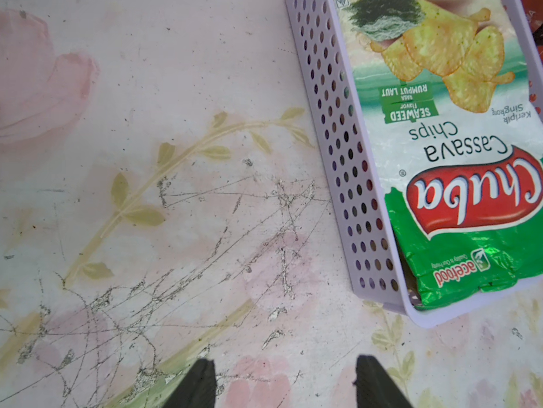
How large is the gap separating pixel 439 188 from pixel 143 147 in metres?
0.246

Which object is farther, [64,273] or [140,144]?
[140,144]

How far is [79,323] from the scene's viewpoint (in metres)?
0.218

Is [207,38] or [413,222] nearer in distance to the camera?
[413,222]

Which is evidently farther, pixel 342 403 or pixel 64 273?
pixel 342 403

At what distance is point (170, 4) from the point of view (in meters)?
0.287

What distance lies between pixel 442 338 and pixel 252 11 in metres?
0.377

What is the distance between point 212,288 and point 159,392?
0.254 feet

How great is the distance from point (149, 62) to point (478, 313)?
416 millimetres

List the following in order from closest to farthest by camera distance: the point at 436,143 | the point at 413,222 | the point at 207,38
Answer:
the point at 413,222, the point at 436,143, the point at 207,38

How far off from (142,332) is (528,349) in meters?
0.419

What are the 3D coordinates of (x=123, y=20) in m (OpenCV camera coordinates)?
(-0.130, -0.151, 0.271)

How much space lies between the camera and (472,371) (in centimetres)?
30.5

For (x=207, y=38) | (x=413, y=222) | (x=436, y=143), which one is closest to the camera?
(x=413, y=222)

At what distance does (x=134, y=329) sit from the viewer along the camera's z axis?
8.93 inches

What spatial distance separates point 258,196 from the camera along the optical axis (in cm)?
27.5

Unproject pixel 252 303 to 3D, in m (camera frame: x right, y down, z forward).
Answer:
(-0.016, 0.079, 0.254)

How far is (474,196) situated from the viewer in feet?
0.774

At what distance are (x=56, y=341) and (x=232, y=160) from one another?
180mm

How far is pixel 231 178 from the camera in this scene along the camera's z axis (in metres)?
0.271

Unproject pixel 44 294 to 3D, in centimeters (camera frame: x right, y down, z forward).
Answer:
(-15.8, 6.0, 21.6)

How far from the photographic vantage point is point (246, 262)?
0.259 metres

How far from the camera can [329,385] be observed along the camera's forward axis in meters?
0.259
